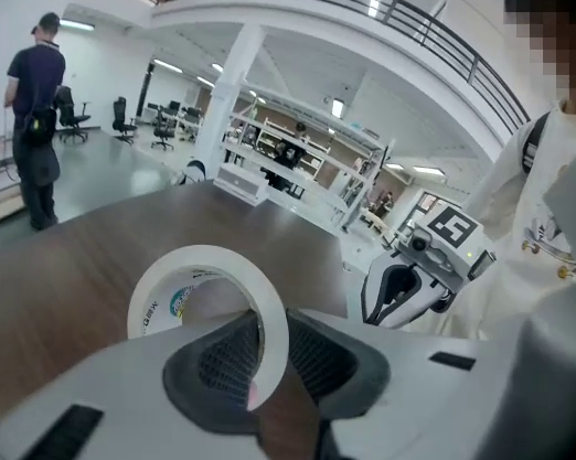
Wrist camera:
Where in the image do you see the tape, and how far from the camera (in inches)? (202,260), 4 inches
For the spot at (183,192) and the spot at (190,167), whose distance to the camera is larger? The spot at (190,167)
